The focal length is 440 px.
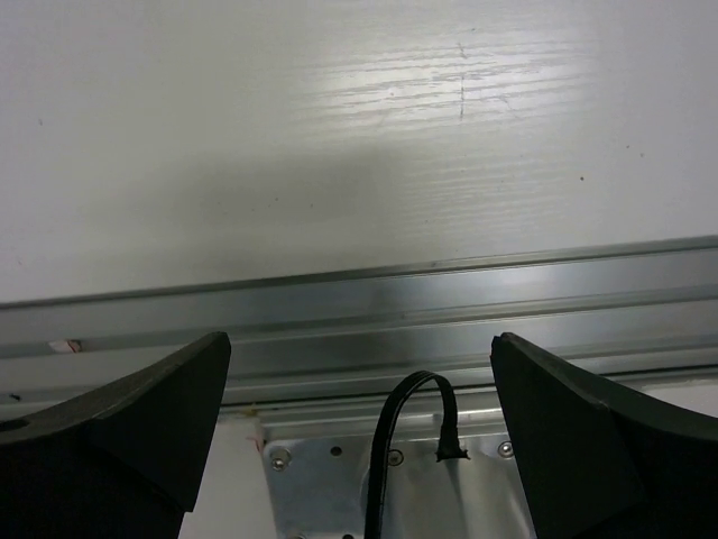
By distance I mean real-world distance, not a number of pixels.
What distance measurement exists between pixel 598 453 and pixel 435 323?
14.4 cm

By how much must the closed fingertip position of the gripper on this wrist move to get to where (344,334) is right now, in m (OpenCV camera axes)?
(-0.009, 0.009, 0.077)

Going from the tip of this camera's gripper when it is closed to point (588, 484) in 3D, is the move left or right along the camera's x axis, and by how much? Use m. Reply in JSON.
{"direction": "right", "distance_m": 0.046}

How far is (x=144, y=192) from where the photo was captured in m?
0.203

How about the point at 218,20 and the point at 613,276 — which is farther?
the point at 613,276

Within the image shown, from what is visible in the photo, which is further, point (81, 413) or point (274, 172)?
point (274, 172)

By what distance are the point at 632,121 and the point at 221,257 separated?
0.649 feet

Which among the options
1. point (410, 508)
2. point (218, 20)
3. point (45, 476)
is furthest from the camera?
point (410, 508)

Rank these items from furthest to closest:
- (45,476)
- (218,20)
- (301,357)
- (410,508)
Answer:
(301,357)
(410,508)
(218,20)
(45,476)

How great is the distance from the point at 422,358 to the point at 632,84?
15.9 centimetres

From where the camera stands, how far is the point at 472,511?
0.617ft

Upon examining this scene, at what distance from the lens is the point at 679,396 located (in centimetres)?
23.5

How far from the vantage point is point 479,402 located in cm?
23.3

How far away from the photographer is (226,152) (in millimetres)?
198

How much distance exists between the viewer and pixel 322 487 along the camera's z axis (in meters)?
0.213

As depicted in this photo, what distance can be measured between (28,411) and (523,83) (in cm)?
30.6

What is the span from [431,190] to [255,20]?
0.339 feet

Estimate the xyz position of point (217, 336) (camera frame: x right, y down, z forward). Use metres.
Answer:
(-0.047, 0.019, 0.139)

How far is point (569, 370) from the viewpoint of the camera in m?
0.104

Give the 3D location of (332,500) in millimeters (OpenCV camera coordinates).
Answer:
(-17, 110, 215)

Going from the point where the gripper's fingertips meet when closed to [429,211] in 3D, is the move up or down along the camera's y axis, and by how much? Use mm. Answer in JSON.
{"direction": "up", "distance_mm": 51}

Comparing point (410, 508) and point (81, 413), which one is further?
point (410, 508)

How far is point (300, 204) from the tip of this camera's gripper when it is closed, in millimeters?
83

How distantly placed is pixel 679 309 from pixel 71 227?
0.304m

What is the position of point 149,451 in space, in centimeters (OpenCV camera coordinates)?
(-4.6, 3.8, 9.3)

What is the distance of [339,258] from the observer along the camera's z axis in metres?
0.212

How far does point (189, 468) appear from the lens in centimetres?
11.4
